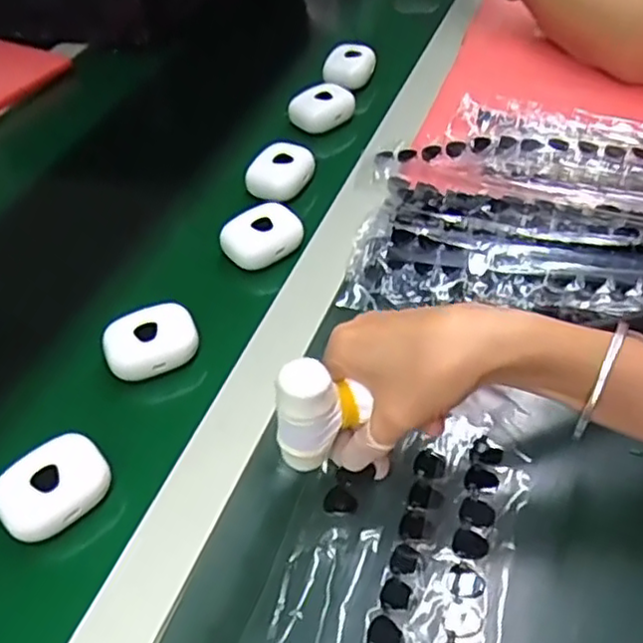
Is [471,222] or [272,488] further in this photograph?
[471,222]

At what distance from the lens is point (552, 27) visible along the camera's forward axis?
2.106 ft

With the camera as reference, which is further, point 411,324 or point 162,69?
point 162,69

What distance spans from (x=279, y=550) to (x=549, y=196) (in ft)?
1.074

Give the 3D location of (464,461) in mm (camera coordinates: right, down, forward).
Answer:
(80, 78, 377)

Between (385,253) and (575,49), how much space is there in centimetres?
36.3

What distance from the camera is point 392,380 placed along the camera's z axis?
12.08 inches

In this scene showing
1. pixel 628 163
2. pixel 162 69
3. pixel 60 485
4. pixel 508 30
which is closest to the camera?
pixel 60 485

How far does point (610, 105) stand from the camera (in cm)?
61.6

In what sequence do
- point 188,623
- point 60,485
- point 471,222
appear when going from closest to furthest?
point 188,623, point 60,485, point 471,222

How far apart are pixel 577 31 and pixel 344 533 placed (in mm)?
526

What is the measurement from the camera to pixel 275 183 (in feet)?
1.789

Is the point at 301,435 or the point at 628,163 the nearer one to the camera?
the point at 301,435

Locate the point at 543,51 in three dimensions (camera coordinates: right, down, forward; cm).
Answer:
(21.5, -26.1, 65.1)

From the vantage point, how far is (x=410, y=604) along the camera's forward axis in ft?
1.056

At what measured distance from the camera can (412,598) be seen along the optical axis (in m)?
0.324

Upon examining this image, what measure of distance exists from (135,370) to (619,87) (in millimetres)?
485

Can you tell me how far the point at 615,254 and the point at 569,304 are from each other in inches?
1.62

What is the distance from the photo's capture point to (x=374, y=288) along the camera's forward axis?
450 millimetres

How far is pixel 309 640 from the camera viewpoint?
0.313 metres

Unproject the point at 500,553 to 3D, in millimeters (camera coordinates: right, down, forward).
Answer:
(89, 116, 336)

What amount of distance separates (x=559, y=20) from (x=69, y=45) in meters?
0.546

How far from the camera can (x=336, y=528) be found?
35.2cm
